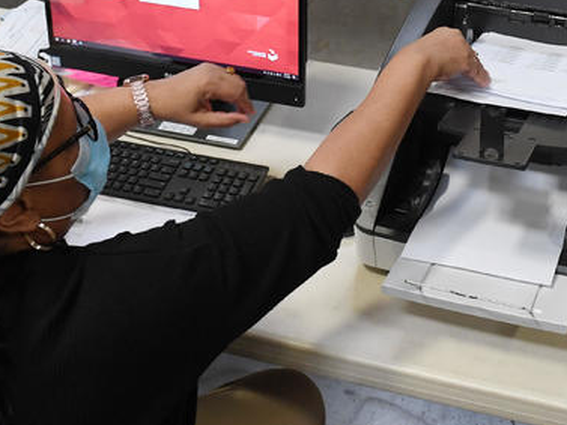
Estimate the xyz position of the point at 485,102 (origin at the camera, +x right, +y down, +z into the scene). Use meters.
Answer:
(0.28, -0.15, 1.27)

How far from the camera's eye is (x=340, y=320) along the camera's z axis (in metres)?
1.25

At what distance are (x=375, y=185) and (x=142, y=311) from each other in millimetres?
385

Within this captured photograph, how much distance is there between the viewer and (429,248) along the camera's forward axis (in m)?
1.24

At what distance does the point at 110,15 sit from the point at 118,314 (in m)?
0.79

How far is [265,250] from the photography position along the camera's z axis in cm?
98

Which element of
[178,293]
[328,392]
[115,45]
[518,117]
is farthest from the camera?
[328,392]

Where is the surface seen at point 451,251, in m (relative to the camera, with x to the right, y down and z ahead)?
(0.23, 0.05, 1.24)

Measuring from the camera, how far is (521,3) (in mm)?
1437

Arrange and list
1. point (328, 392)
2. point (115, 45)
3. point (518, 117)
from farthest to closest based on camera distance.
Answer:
point (328, 392)
point (115, 45)
point (518, 117)

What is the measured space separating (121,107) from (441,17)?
20.4 inches

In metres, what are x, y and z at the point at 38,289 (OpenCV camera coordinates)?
(-0.25, 0.08, 0.93)

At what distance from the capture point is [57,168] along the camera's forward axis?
37.8 inches

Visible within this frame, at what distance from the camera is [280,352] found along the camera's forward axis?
123 centimetres

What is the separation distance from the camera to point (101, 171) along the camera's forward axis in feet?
3.38

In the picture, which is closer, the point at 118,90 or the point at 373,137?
the point at 373,137

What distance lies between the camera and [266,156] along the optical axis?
5.06 ft

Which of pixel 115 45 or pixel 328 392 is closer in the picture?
pixel 115 45

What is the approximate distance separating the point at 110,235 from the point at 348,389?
2.91 feet

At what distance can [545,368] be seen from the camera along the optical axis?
3.85ft

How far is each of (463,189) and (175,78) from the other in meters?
0.46

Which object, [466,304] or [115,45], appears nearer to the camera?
[466,304]

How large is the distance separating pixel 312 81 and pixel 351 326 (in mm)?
625
